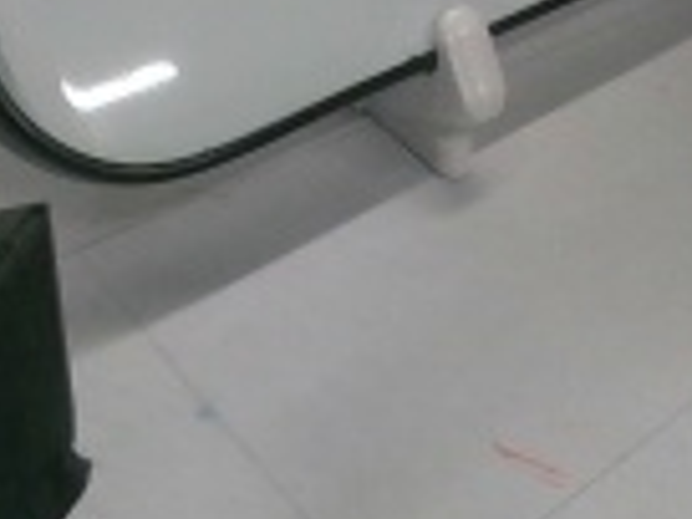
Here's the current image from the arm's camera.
From where the picture was taken, the surface at (613, 99) is about 27.8 centimeters away.
Measured in 3D, the distance from the surface at (465, 114) to the surface at (613, 99) is 6.7 centimeters.
The estimated distance from the surface at (38, 389) to the surface at (297, 160) is 14.0 centimeters.
The range from the camera to the surface at (231, 277) is 21.3 centimeters.
How much farther the surface at (465, 114) is than the surface at (38, 389) from the camera: 12.2 centimeters.
